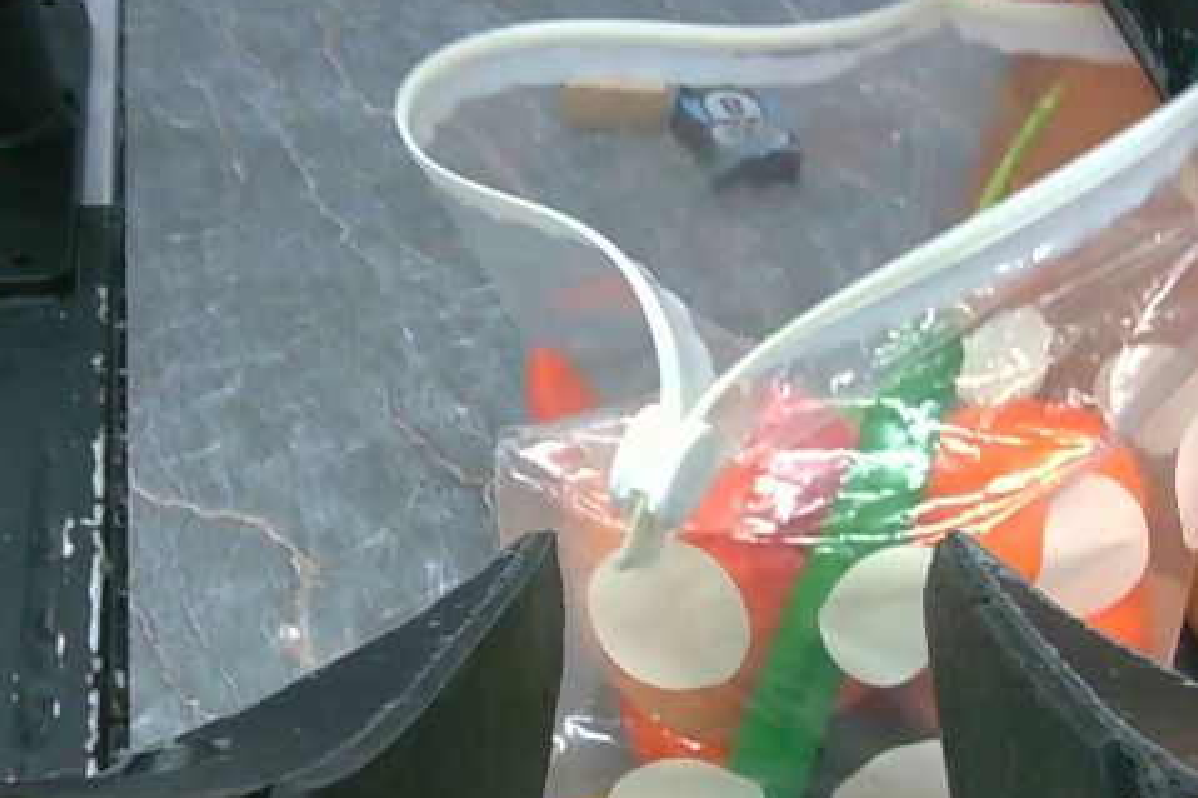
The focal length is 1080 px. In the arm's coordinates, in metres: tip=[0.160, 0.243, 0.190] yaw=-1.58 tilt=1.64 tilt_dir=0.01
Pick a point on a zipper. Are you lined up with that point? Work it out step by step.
Zipper: at (681, 383)
Going straight down, the gripper lands at: (691, 687)
Gap right in the image ≈ -0.010 m
Gap up in the image ≈ 0.024 m
Image right, in the arm's axes = (cos(yaw), sin(yaw)) = (cos(-1.58), sin(-1.58)) = (-0.009, -1.000)
Image up, in the arm's axes = (-sin(yaw), cos(yaw)) = (1.000, -0.009)
Move = gap right · image right + gap up · image up = -0.010 · (-0.009, -1.000) + 0.024 · (1.000, -0.009) = (0.024, 0.010) m
Goal = tip + move = (0.160, 0.243) + (0.024, 0.010) = (0.184, 0.253) m
Distance to move = √(0.024² + 0.010²) = 0.026 m
Lined up (within 0.02 m)? 0.026 ≥ 0.02, so no
